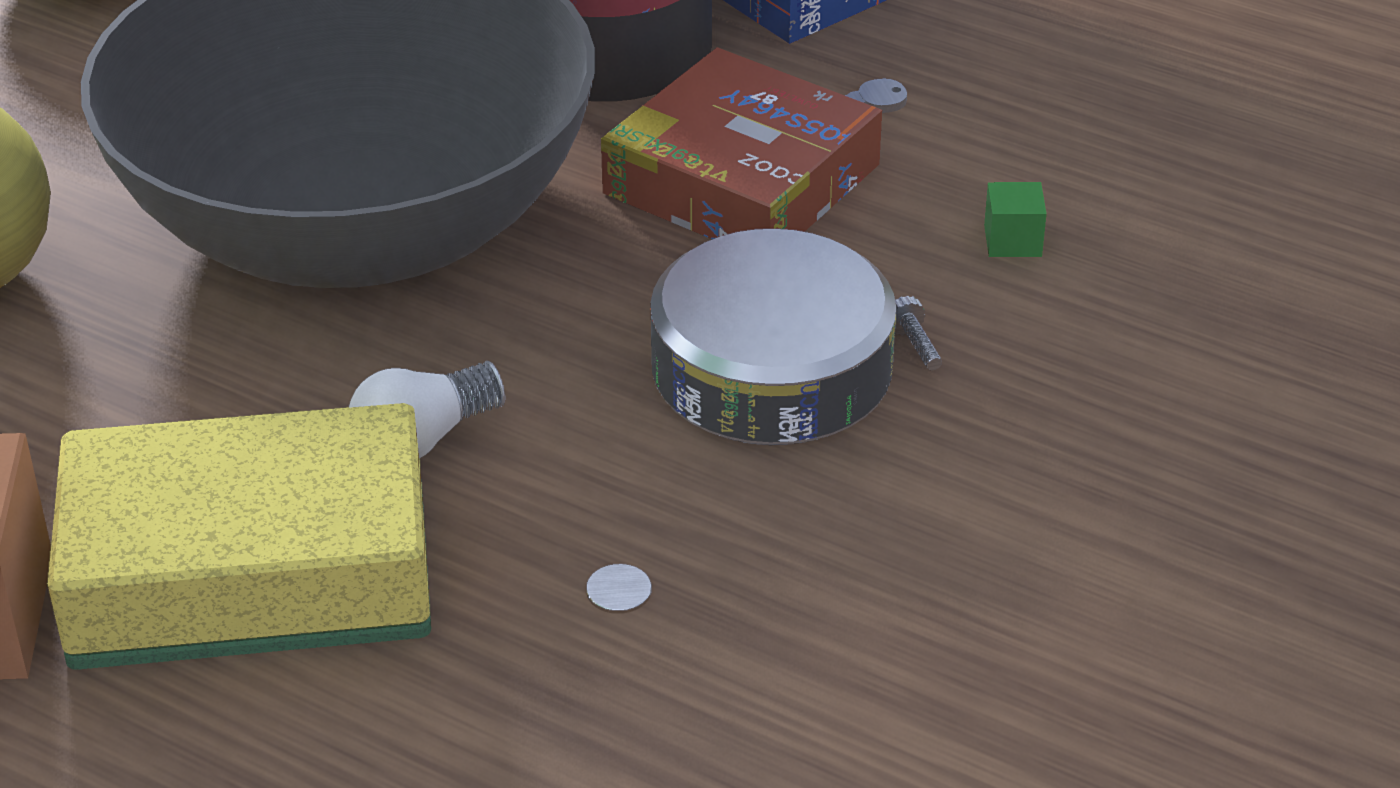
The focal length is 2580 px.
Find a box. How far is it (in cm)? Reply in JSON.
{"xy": [740, 149], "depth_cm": 97.0}
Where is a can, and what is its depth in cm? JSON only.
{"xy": [772, 336], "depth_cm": 87.2}
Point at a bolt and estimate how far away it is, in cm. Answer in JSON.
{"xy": [912, 327], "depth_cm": 91.6}
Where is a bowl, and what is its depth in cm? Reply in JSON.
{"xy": [338, 126], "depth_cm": 101.7}
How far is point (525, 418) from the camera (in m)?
0.89
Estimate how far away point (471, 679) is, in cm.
79.9
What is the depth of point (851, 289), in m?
0.89
